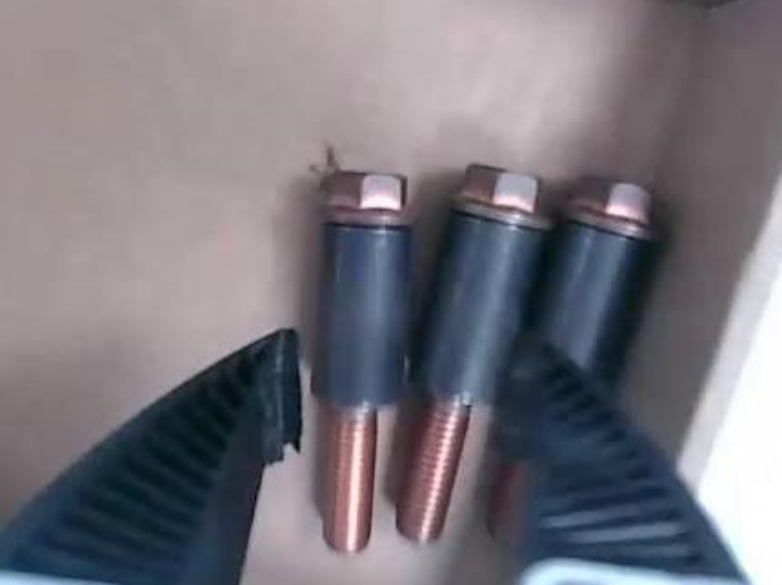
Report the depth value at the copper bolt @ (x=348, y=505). 162mm.
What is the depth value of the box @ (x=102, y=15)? 163mm.
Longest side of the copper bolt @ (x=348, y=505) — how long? 29mm.
